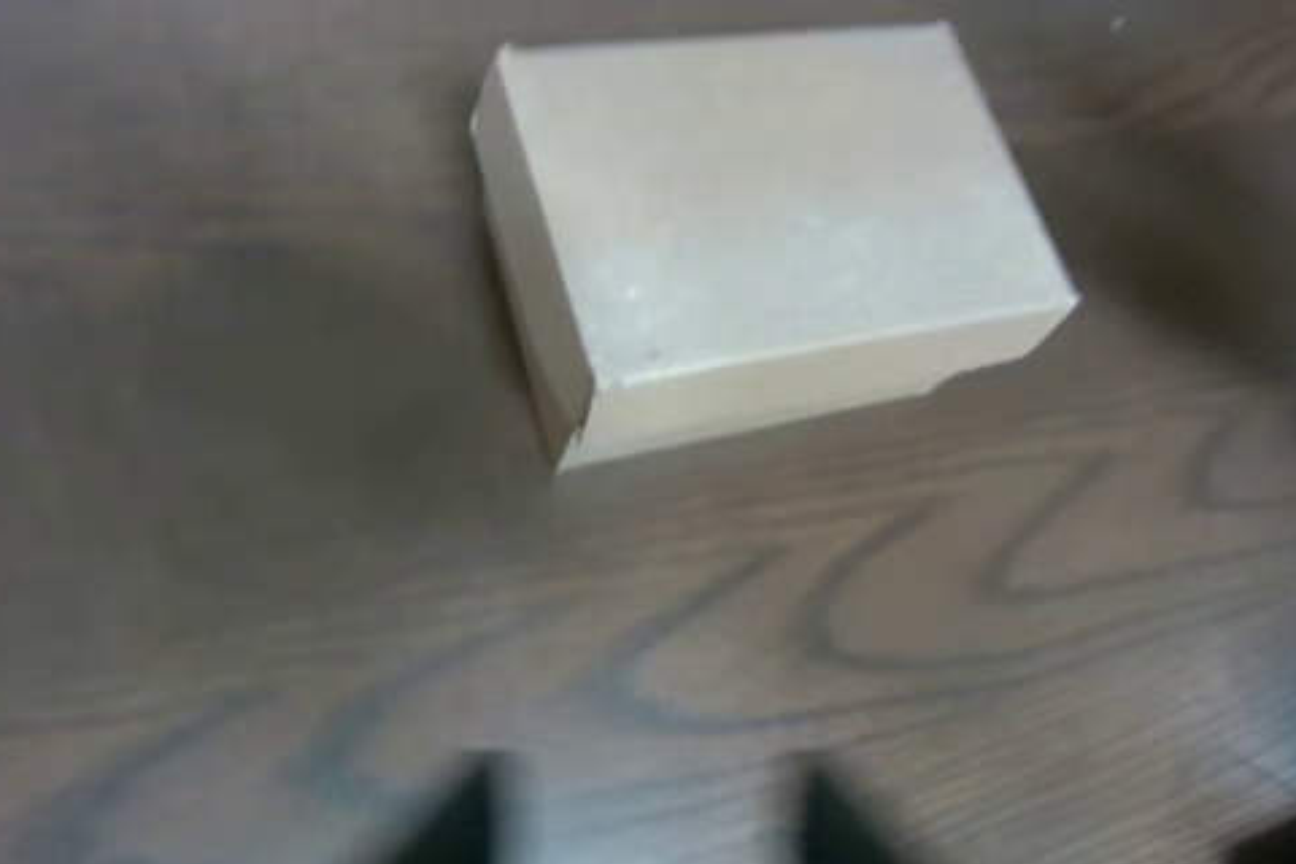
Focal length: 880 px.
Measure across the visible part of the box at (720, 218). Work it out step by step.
Physical span ≈ 20.3 cm
Edge pixels: (504, 264), (1008, 157)
Span in the image = √((1008 − 504)² + (264 − 157)²) = 515 px
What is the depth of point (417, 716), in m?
0.338
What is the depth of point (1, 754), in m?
0.303
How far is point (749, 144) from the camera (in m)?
0.319
